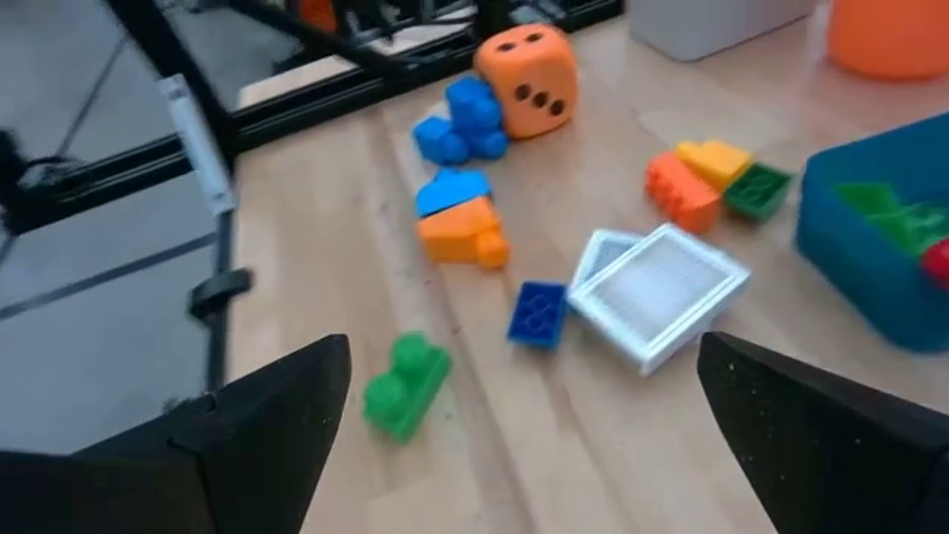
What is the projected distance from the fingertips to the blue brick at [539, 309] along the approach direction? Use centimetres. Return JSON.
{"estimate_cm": 20.6}

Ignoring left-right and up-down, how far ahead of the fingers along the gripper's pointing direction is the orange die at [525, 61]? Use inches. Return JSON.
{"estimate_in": 14.7}

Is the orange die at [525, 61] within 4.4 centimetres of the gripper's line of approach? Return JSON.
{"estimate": false}

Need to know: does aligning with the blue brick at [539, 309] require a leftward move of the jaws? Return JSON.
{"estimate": false}

